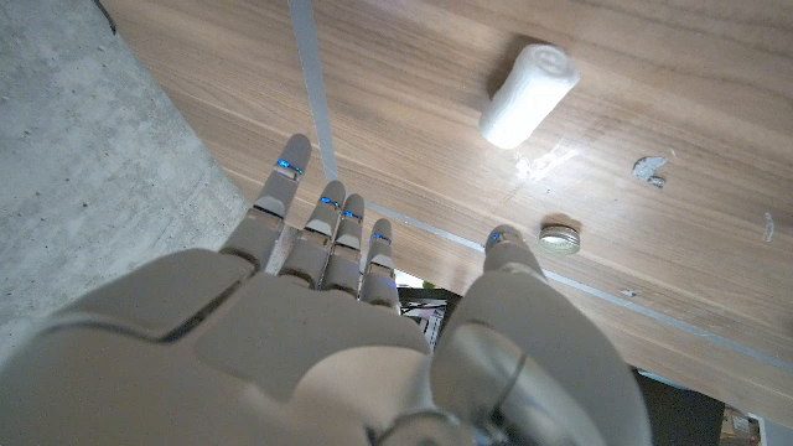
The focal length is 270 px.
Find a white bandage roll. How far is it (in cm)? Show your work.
Position in the image: (543, 76)
Opposite edges: (507, 79), (546, 114)
Size in the image = √((546 - 507)² + (114 - 79)²) = 52 px
True size ≈ 3.0 cm
Depth = focal length × true size / size in the image = 270 × 3.0 / 52 = 15.6 cm
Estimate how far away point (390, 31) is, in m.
0.181
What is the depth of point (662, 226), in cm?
23.9
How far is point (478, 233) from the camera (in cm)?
36.1
